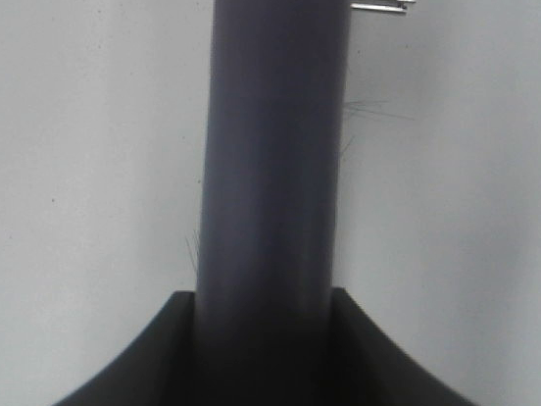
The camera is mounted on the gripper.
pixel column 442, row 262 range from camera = 24 cm.
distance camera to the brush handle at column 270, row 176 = 10 cm.
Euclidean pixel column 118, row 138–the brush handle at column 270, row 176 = 14 cm.
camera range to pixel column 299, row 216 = 10 cm.
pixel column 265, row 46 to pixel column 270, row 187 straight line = 3 cm.
